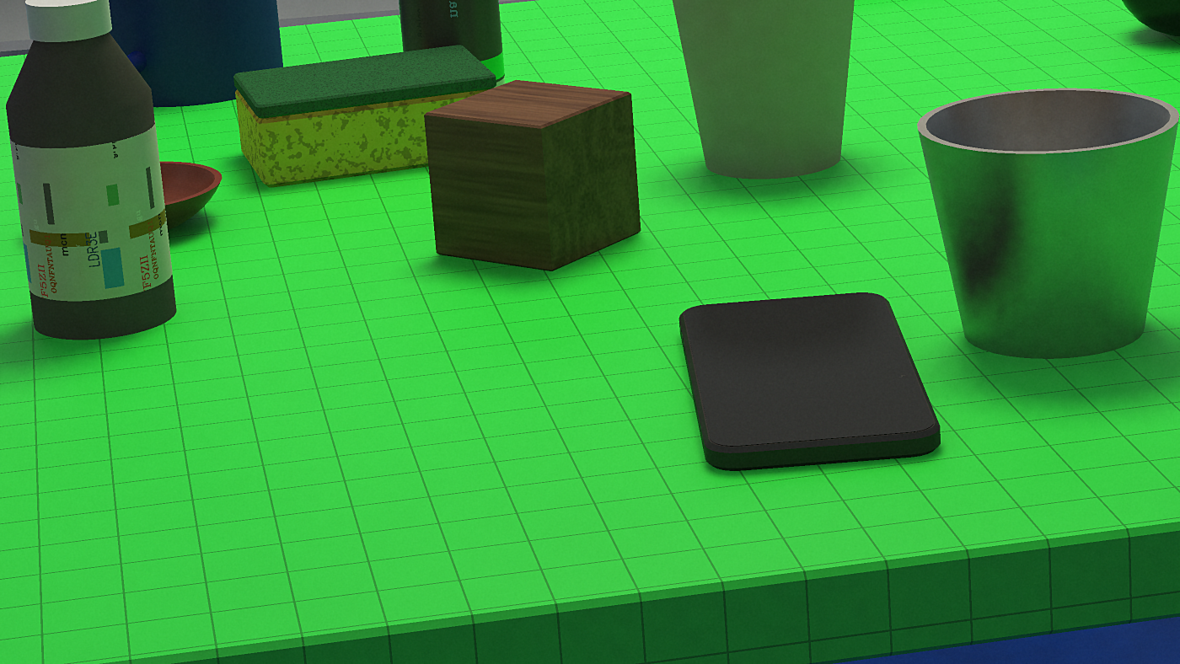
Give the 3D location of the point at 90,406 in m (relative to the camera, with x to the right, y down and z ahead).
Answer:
(-0.172, 0.026, 1.138)

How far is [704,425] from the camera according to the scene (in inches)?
41.37

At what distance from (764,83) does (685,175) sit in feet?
0.188

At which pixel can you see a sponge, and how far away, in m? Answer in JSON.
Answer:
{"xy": [350, 112], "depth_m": 1.400}

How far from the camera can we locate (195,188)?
4.495 feet

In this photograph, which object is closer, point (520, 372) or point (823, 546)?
point (823, 546)

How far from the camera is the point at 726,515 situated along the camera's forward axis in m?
0.995

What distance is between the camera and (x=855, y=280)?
1215 millimetres

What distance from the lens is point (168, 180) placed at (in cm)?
138.1

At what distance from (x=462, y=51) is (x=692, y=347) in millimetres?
369

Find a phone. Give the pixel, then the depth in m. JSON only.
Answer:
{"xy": [805, 382], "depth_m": 1.082}

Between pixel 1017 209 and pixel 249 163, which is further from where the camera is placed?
pixel 249 163

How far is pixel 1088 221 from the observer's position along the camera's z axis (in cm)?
109.0

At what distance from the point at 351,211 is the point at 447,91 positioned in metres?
0.083

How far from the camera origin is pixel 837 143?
1.369 meters

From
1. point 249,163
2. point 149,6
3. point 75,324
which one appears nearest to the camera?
point 75,324

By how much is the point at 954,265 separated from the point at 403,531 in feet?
0.766

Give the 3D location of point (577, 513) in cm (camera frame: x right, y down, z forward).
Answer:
(-0.4, 5.5, 100.5)

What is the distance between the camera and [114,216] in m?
1.201
